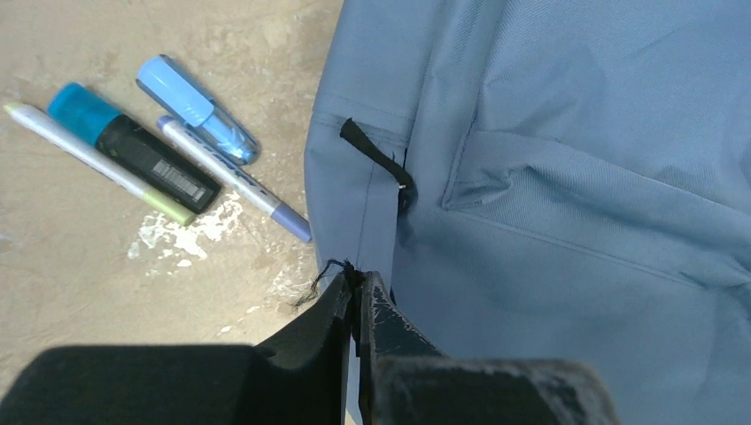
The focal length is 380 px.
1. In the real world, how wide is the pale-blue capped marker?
0.024 m.
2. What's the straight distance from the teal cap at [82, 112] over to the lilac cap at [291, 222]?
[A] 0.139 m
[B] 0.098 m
A
